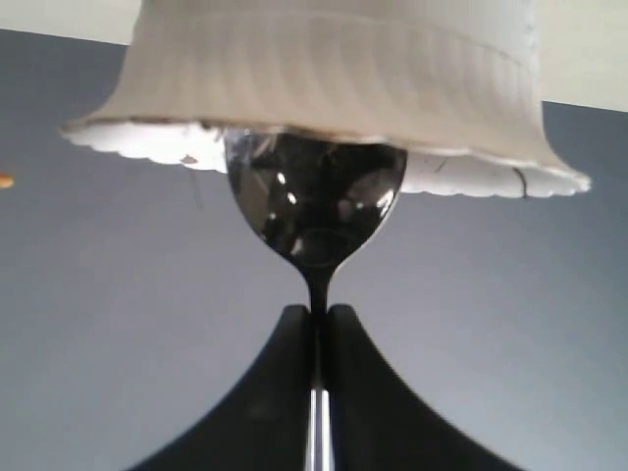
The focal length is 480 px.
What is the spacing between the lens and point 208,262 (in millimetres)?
626

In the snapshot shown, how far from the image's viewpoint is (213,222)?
627 mm

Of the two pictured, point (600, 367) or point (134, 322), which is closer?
point (134, 322)

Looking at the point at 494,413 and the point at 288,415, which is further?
the point at 494,413

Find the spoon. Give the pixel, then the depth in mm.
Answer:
[314, 210], 105 mm

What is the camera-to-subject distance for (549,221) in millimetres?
696

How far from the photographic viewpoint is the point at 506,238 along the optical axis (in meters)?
0.685

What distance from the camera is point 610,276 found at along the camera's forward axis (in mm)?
707

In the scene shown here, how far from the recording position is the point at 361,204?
0.347ft

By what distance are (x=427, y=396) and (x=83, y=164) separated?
1.770 ft

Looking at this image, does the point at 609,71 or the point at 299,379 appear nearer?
the point at 299,379

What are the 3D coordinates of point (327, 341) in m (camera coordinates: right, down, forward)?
(0.003, 0.026, 0.098)

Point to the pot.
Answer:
[335, 79]

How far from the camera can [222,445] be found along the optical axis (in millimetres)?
63

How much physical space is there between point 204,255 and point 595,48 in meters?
0.493

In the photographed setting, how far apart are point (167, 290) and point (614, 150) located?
0.662m

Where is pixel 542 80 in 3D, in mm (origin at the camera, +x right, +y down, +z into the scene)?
(144, -83, 305)

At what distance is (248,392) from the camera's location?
0.078 m

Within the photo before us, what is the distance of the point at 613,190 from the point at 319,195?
750 mm
